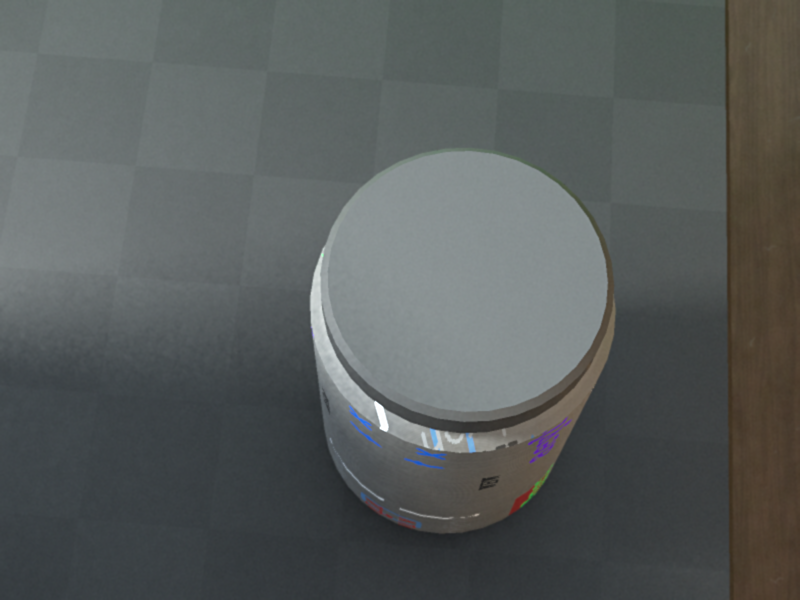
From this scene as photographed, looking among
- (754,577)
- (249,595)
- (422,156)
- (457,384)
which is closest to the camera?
(457,384)

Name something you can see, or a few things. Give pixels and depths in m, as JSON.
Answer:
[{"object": "jar", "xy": [458, 335], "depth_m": 0.344}]

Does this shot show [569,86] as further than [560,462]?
Yes

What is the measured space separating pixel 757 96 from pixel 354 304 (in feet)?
3.127

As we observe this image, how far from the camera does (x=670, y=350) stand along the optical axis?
19.15 inches

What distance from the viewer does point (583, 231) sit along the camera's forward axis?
355 millimetres

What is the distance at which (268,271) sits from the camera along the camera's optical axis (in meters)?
0.494

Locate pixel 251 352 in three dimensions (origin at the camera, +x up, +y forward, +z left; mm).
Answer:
(-19, 483, 53)

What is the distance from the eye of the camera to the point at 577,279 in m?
0.350

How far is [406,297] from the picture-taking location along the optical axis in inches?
13.70

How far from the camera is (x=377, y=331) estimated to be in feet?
1.130

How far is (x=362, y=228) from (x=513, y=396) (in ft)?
0.194

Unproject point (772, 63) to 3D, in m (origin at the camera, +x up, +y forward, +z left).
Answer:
(0.214, 1.234, -0.337)

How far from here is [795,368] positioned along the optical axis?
1.131 meters

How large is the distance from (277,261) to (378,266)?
0.150m

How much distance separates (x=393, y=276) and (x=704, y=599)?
182mm

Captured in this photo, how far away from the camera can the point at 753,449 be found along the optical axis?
3.630ft

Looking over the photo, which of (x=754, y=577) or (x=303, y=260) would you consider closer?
(x=303, y=260)
